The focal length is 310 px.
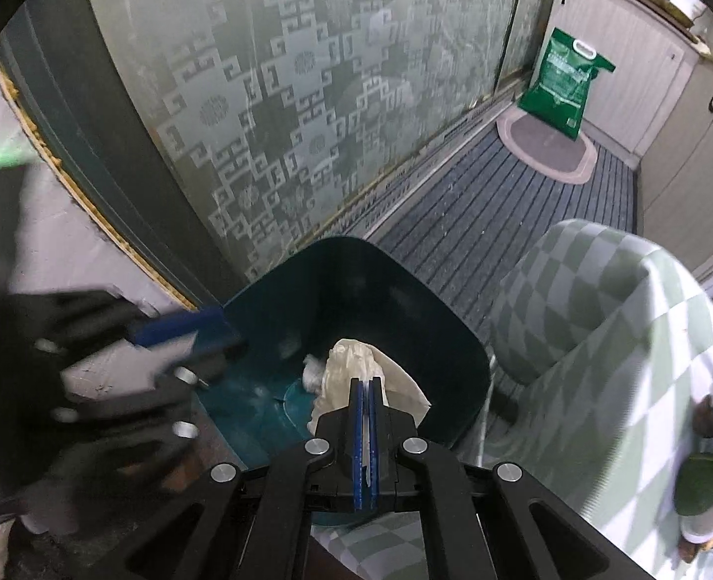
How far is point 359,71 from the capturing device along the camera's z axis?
1.031 feet

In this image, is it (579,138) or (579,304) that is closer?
(579,304)

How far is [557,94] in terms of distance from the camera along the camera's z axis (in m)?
0.784

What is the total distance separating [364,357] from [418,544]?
10.7cm

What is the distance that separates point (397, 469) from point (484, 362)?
19.7 centimetres

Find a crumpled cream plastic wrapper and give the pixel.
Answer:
[361,374]

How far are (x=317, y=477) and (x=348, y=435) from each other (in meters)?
0.020

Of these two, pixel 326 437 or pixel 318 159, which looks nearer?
pixel 326 437

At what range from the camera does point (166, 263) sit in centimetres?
24.2

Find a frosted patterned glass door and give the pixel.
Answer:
[287, 111]

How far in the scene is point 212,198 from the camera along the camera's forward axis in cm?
27.5

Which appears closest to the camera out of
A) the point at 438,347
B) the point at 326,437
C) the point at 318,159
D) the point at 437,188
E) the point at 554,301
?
the point at 326,437

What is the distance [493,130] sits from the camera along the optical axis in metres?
0.846

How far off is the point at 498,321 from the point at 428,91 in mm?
448

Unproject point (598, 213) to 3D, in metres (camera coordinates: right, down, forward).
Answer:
(0.737, -0.249, 0.694)

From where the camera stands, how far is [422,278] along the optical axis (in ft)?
1.985

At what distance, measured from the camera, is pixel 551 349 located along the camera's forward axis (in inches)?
7.16

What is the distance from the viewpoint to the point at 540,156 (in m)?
0.794

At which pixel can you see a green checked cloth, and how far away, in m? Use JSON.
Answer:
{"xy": [589, 319], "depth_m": 0.135}

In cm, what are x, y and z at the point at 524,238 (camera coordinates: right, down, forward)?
(40.3, -13.0, 64.8)
